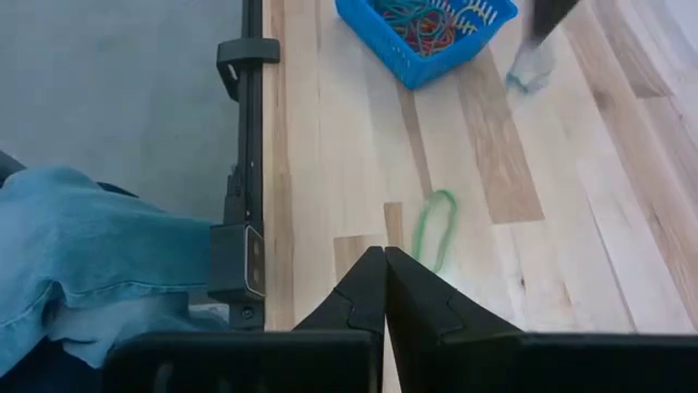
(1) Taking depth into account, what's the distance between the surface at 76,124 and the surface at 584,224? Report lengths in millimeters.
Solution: 1520
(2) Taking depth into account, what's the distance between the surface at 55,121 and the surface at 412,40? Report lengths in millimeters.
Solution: 1423
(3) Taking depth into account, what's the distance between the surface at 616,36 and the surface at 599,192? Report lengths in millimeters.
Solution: 196
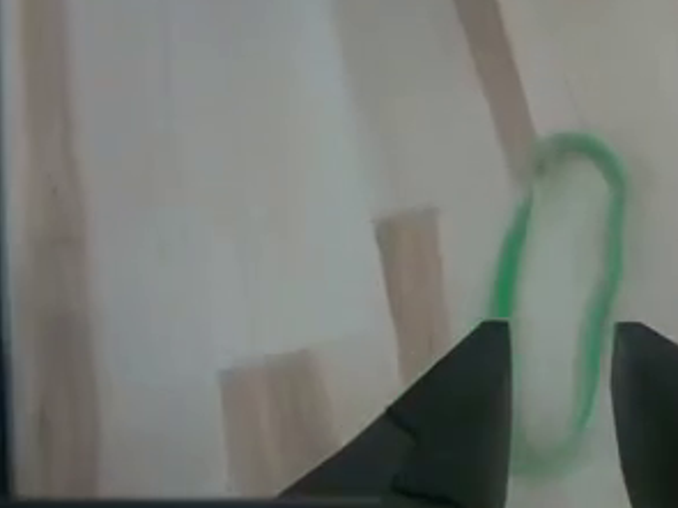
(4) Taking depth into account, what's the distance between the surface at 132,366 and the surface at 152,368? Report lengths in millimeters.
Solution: 6
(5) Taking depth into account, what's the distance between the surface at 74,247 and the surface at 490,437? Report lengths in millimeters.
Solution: 159
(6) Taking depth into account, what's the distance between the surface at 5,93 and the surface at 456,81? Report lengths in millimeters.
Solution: 129
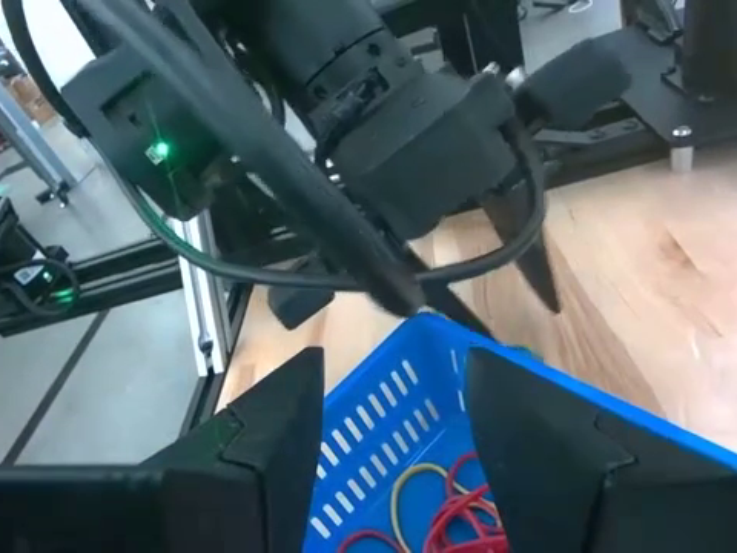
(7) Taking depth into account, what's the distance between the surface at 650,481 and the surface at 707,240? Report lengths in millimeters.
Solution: 269
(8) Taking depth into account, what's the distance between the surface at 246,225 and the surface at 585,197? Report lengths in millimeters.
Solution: 243
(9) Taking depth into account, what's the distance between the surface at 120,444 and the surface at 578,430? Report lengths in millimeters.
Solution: 1695
